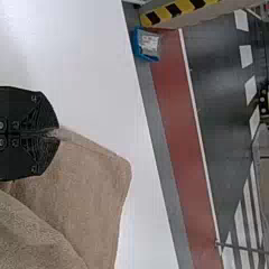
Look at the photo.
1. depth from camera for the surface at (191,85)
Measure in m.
2.970 meters.
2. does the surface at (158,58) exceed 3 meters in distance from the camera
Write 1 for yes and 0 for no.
0
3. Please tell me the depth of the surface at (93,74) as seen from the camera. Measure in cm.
39.5 centimeters.
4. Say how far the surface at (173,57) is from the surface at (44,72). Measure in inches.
96.3 inches.
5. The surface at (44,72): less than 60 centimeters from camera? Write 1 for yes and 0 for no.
1
